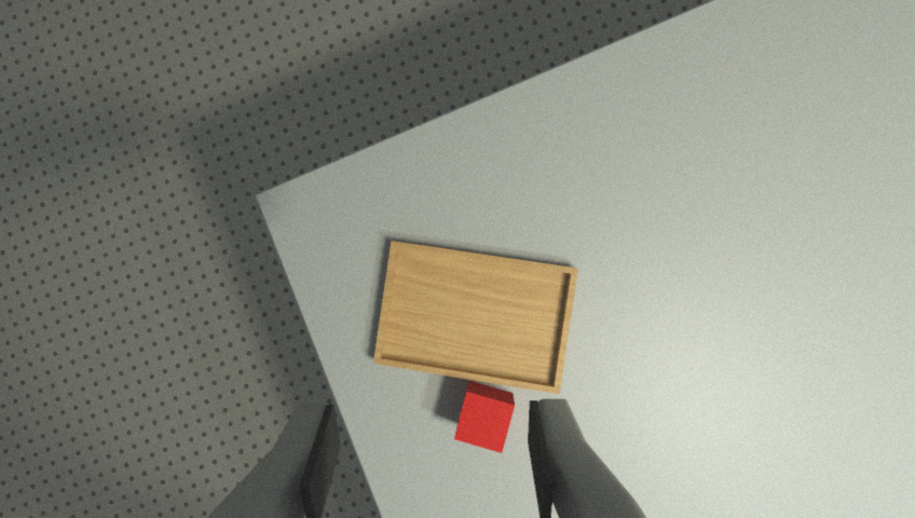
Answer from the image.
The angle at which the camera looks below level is 86°.
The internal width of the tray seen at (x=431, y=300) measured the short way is 10 cm.
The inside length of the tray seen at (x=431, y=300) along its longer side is 15 cm.
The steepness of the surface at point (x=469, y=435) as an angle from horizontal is 0°.
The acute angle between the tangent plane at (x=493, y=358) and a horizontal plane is 0°.
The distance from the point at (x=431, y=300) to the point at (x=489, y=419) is 11 cm.
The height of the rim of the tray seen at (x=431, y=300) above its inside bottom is 1 cm.
